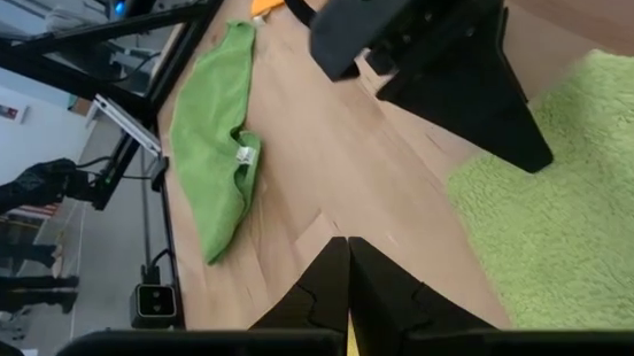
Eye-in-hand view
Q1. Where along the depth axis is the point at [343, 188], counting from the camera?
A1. 31.2 cm

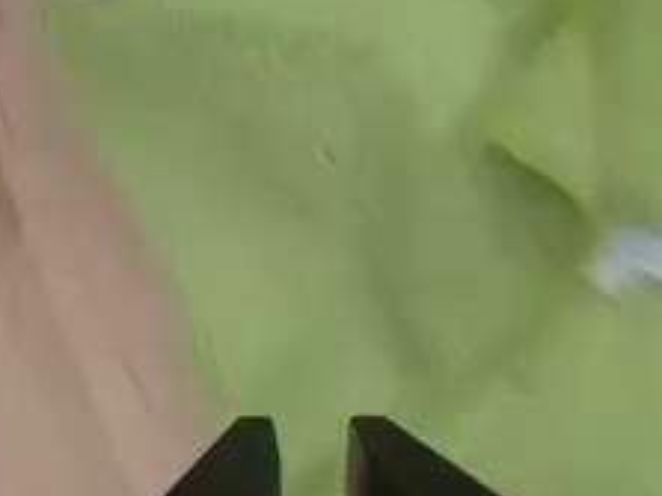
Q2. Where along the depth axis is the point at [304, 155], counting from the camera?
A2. 25.4 cm

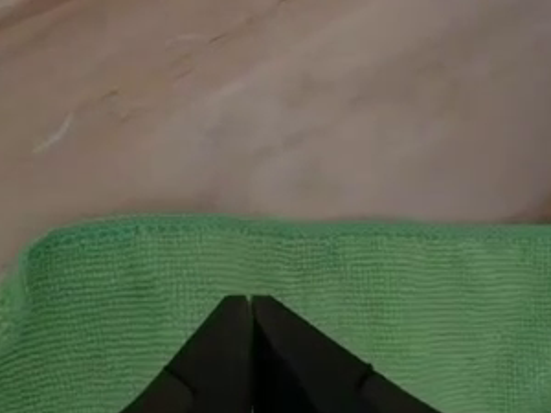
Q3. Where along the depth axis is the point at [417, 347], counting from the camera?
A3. 18.2 cm

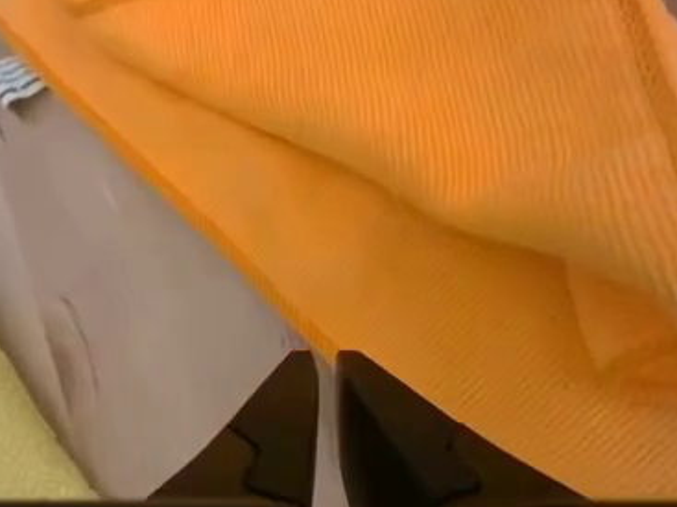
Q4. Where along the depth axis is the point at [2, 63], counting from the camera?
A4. 22.1 cm

